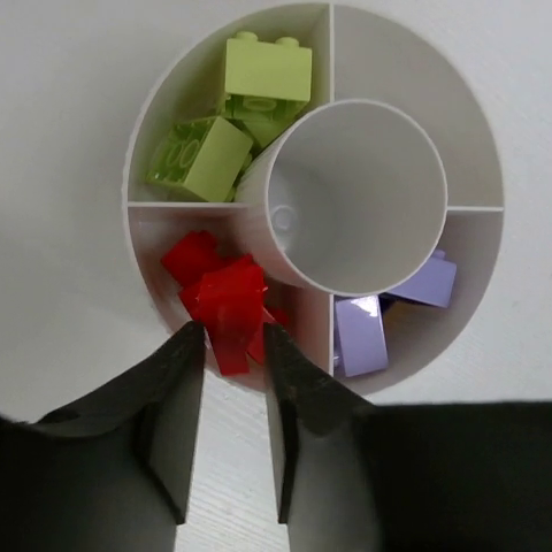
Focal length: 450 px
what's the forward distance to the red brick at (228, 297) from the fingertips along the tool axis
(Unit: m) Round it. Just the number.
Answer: 0.01
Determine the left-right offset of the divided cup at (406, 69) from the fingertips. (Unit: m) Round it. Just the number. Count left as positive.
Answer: -0.07
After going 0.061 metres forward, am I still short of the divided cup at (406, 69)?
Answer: Yes.
